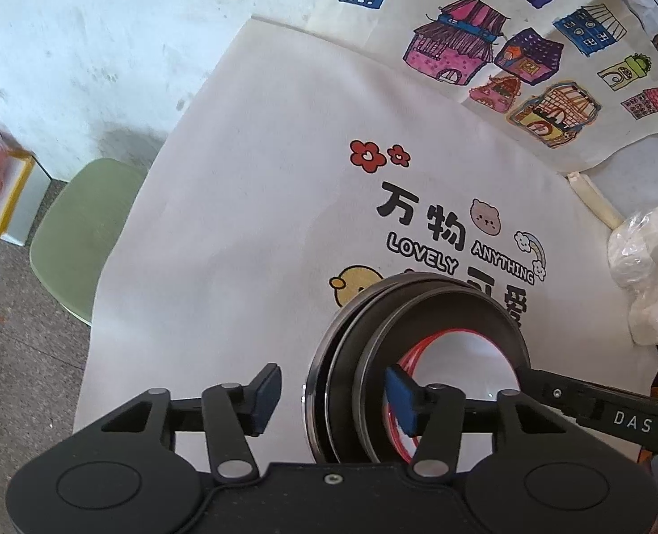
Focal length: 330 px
i need the depth for the point at (446,401)
a) 2 in
b) 3 in
c) 5 in
d) 1 in
b
the depth at the point at (66,244)?
a) 28 in
b) 16 in
c) 49 in
b
What depth does the camera see the point at (219,393) at?
a) 2 in
b) 8 in
c) 4 in
c
How far off is the point at (303,178) from whoever took this picture?
a) 9 in
b) 18 in
c) 35 in
d) 66 in
a
Is the point at (106,301) more remote from the camera than the point at (154,58)?
a) No
b) Yes
a
What is the distance between the camera and the point at (556,117)?
a) 20 in
b) 11 in
b
What is the Euclidean distance between the point at (556,117) and the point at (154,58)?
a) 19 in
b) 4 in
c) 42 in
d) 9 in
a
How much is the distance from the point at (66,244) to the point at (446,401)?
a) 11 in
b) 45 in
c) 22 in
c
